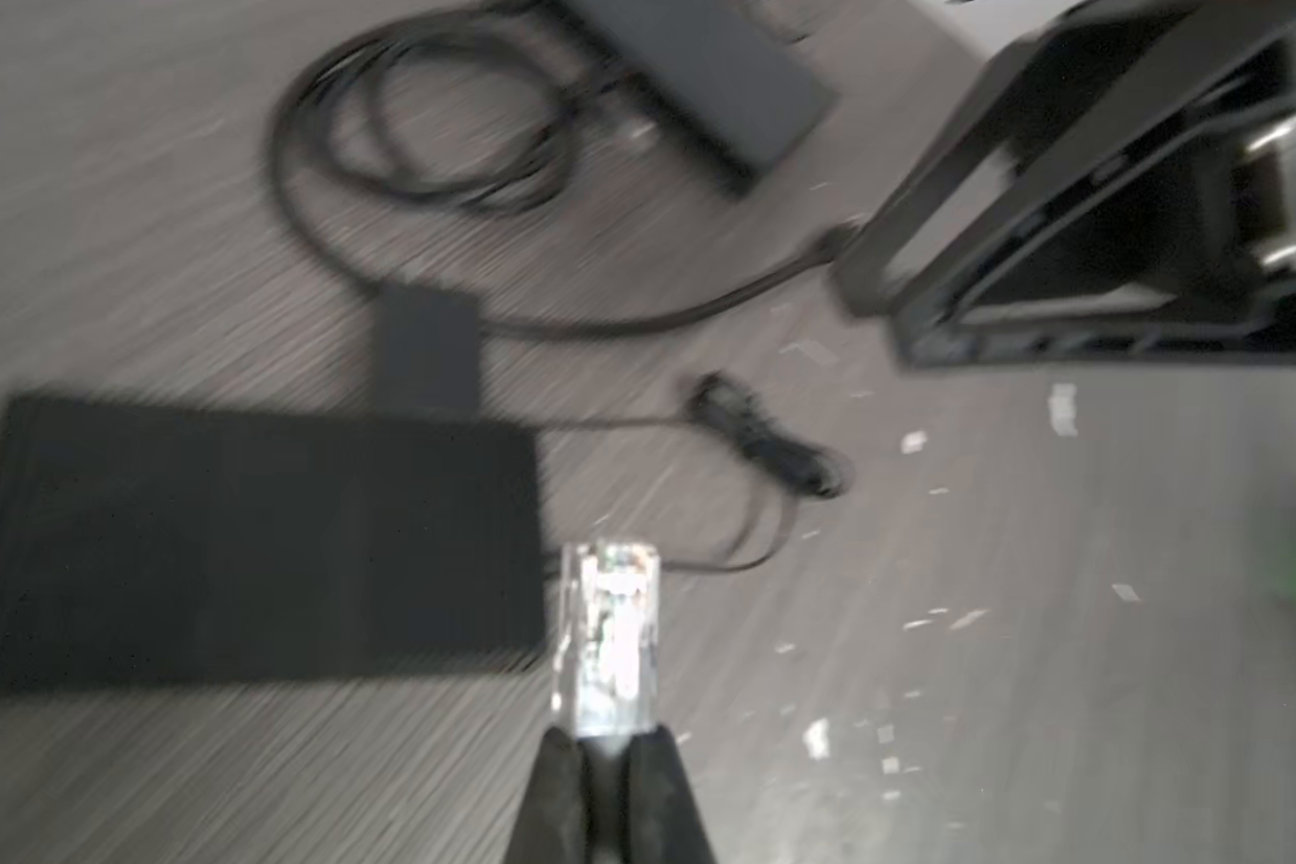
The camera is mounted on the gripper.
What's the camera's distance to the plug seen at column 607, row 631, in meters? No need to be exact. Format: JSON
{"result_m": 0.09}
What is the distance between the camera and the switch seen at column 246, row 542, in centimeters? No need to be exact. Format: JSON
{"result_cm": 18}
